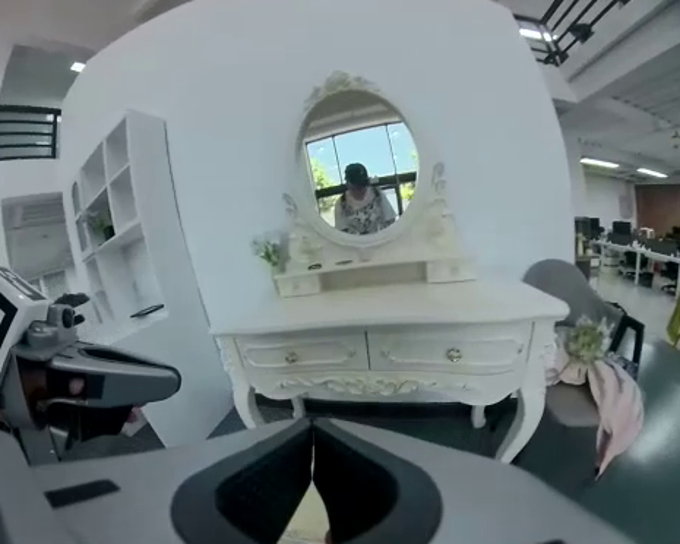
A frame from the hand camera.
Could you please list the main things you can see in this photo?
I can see a white vanity with a mirror, a white shelving unit, a chair with flowers and pink cloth on it, office desks in the background, and grey and black robot grippers.
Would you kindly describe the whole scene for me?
A white, ornately carved piece of furniture with two drawers and a mirror stands against a white wall, with a shelving unit to its left and a chair holding flowers and pink fabric to its right. A person in a dark cap is reflected in the mirror, in front of bright windows. An open office with desks can be seen in the right background, and gripper parts fill the lower foreground.
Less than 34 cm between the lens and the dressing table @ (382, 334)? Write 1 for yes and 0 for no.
0
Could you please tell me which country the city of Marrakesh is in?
Marrakesh is in Morocco.
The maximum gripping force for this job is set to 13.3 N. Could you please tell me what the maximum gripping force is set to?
The maximum gripping force is set to 13.3 N.
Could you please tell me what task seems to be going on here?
Possibly tidying a dressing table
